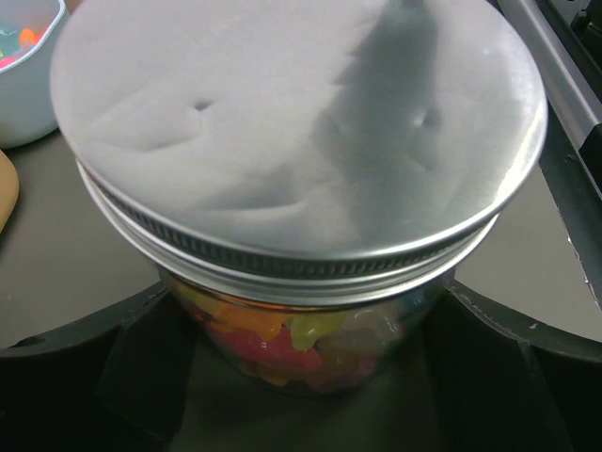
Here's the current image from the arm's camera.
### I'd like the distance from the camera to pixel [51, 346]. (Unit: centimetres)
6.8 centimetres

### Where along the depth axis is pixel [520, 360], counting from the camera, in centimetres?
7.1 centimetres

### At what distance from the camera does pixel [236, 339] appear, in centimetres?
8.9 centimetres

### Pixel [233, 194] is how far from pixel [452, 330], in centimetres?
8.3 centimetres

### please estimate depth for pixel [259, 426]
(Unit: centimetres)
12.3 centimetres

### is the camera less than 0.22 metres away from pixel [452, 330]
Yes

